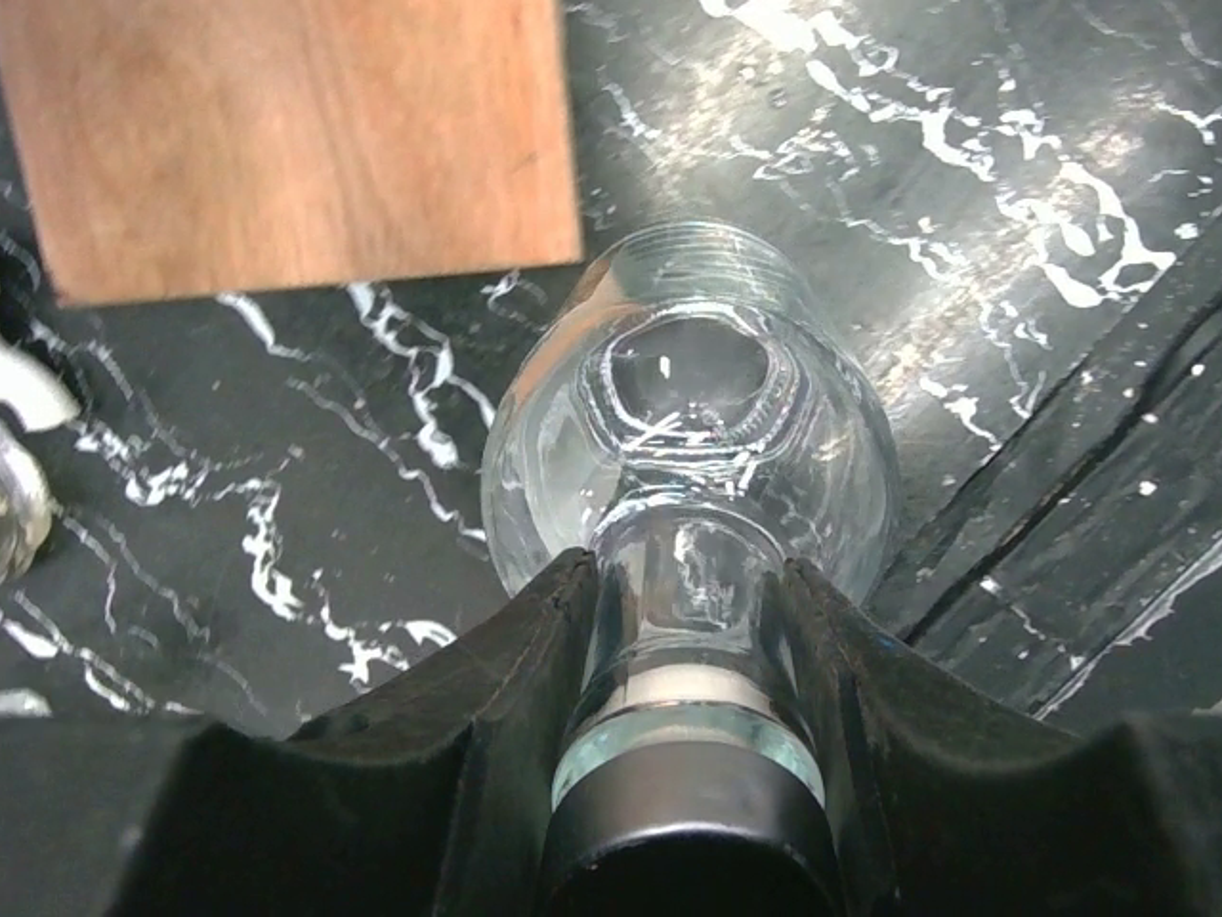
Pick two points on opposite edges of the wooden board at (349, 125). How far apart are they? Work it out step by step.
Real size: about 22.1 cm
Endpoints: (19, 154), (565, 107)
Size in pixels = sqrt((565 - 19)^2 + (154 - 107)^2) = 548 px
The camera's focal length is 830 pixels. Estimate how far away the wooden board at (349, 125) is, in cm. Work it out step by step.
Distance = focal length * real size / size in pixels = 830 * 22.1 / 548 = 33.5 cm
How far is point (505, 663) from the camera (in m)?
0.090
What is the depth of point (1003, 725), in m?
0.073
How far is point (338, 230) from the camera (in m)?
0.326
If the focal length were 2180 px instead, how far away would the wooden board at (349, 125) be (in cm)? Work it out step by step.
Distance = focal length * real size / size in pixels = 2180 * 22.1 / 548 = 87.9 cm
